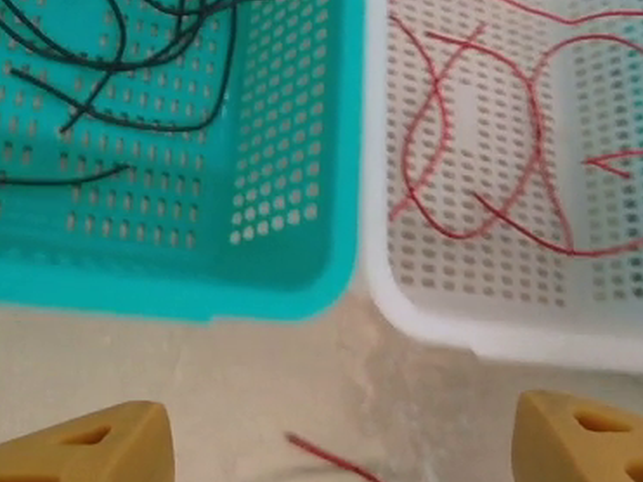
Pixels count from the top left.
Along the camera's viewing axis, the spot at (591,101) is 50.5 centimeters out.
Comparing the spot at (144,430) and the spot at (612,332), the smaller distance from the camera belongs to the spot at (144,430).
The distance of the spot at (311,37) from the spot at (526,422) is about 29.0 centimeters.
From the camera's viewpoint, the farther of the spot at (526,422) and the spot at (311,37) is the spot at (311,37).
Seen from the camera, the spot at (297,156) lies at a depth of 33.5 centimeters.
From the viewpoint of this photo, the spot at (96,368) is 34.5 centimeters away.
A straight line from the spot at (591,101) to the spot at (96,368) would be 39.6 centimeters long.
